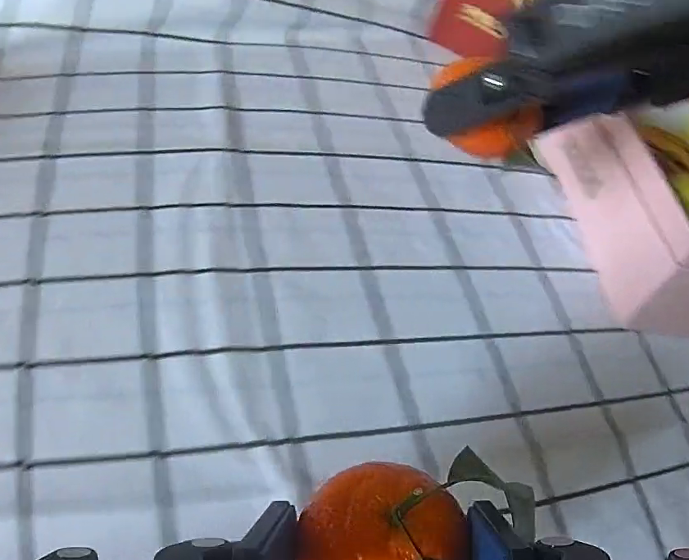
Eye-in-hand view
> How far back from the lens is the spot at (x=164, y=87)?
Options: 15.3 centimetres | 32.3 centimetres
32.3 centimetres
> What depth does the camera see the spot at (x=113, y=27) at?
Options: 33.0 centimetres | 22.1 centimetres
33.0 centimetres
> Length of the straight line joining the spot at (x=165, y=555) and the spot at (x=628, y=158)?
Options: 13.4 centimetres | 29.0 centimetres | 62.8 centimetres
29.0 centimetres
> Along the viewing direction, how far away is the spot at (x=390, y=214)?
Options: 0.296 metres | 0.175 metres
0.296 metres
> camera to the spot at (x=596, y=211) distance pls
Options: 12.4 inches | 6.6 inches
12.4 inches
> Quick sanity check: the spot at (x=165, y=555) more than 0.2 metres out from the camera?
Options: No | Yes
No
